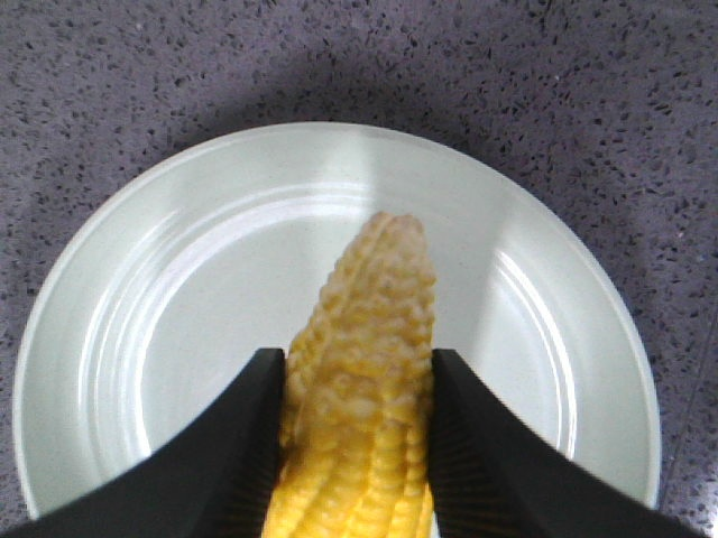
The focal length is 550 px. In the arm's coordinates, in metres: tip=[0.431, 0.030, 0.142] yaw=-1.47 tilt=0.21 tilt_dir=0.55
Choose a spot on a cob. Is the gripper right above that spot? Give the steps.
Cob: at (357, 391)
Spot straight below the gripper: (359, 390)
Gap right in the picture ~ 0.001 m
Gap up in the picture ~ 0.007 m
Picture right, in the arm's axes = (cos(yaw), sin(yaw)) = (cos(-1.47), sin(-1.47)) = (0.101, -0.995)
Picture up, in the arm's axes = (-sin(yaw), cos(yaw)) = (0.995, 0.101)
Move = gap right * picture right + gap up * picture up = 0.001 * (0.101, -0.995) + 0.007 * (0.995, 0.101) = (0.007, 0.000) m
New position = tip + move = (0.431, 0.030) + (0.007, 0.000) = (0.438, 0.030) m
Length of the move = sqrt(0.007**2 + 0.000**2) = 0.007 m
Lined up (within 0.02 m)? 0.007 < 0.02, so yes
